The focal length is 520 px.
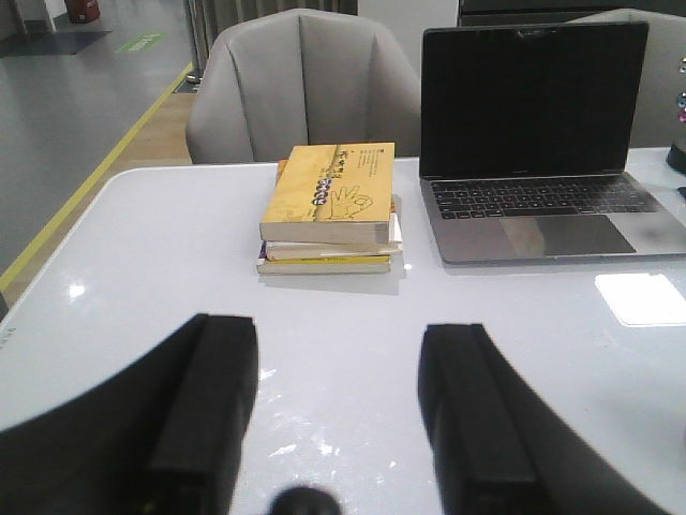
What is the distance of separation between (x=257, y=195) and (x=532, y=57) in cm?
42.5

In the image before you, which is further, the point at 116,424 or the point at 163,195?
the point at 163,195

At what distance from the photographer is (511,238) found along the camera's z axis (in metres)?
0.639

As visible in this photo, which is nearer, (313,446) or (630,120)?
(313,446)

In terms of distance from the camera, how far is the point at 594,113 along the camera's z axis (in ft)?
2.445

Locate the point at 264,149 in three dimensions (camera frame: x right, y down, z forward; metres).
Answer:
(-0.168, -0.177, 1.113)

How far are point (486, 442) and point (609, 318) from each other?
521 millimetres

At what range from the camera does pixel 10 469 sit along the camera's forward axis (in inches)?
2.40

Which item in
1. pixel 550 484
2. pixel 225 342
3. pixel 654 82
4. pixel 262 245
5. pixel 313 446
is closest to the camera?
pixel 550 484

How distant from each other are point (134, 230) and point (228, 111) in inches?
16.10

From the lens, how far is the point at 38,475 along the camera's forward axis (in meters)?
0.060

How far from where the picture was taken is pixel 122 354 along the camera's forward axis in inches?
20.18

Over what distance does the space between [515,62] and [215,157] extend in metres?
0.573

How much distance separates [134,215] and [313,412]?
431 millimetres

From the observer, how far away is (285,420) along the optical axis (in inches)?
17.42

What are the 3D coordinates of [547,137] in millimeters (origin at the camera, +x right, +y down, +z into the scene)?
(292, -137, 759)

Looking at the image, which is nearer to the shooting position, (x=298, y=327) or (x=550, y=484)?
(x=550, y=484)

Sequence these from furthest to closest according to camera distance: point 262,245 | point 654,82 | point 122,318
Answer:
point 654,82 > point 262,245 > point 122,318

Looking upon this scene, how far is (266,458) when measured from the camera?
1.355 ft

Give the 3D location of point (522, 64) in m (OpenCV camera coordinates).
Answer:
(0.243, -0.229, 0.718)

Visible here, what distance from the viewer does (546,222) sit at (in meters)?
0.666

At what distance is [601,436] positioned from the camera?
0.419 metres

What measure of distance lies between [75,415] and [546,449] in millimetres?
66
